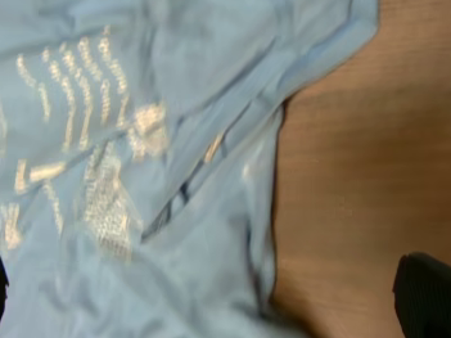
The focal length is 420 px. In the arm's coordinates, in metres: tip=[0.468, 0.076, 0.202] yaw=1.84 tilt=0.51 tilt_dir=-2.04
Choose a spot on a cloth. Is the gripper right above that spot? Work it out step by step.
Cloth: pixel (50, 115)
Going straight down, the gripper lands at: (317, 146)
Gap right in the image ≈ -0.237 m
Gap up in the image ≈ 0.014 m
Image right, in the arm's axes = (cos(yaw), sin(yaw)) = (cos(1.84), sin(1.84)) = (-0.266, 0.964)
Image up, in the arm's axes = (-sin(yaw), cos(yaw)) = (-0.964, -0.266)
Move = gap right · image right + gap up · image up = -0.237 · (-0.266, 0.964) + 0.014 · (-0.964, -0.266) = (0.050, -0.232) m
Goal = tip + move = (0.468, 0.076) + (0.050, -0.232) = (0.518, -0.156) m
Distance to move = √(0.050² + (-0.232)²) = 0.237 m
Lined up (within 0.02 m)? 0.237 ≥ 0.02, so no
